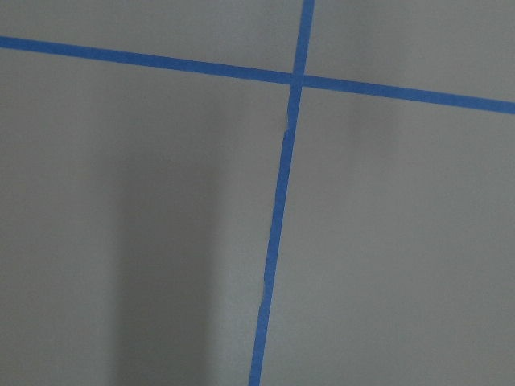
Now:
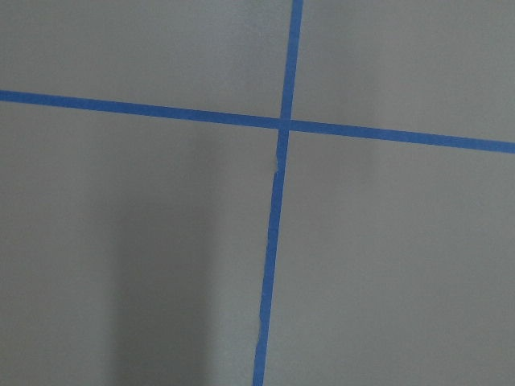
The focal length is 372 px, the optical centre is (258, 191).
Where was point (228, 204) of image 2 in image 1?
[235, 163]
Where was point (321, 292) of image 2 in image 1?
[328, 257]
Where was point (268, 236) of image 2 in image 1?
[275, 197]
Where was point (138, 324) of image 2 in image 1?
[141, 281]
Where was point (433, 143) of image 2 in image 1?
[457, 105]
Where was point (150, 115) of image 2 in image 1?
[155, 66]
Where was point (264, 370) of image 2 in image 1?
[266, 331]
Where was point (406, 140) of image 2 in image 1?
[428, 100]
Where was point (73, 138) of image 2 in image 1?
[75, 89]
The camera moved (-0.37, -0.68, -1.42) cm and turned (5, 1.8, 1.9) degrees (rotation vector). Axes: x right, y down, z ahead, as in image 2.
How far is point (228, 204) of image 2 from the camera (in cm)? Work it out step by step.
Same point in image 1: (235, 163)
Lens distortion: small
Without the rotation = (235, 163) rotated by (-5, -1.8, -1.9) degrees = (223, 196)
Disparity in y = 196 − 204 = -8 px, too small to triangulate
Estimated depth ≈ 34.2 cm
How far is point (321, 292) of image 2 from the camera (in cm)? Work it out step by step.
Same point in image 1: (328, 257)
Lens distortion: small
Without the rotation = (328, 257) rotated by (-5, -1.8, -1.9) degrees = (320, 288)
Disparity in y = 288 − 292 = -4 px, too small to triangulate
Estimated depth ≈ 34.3 cm
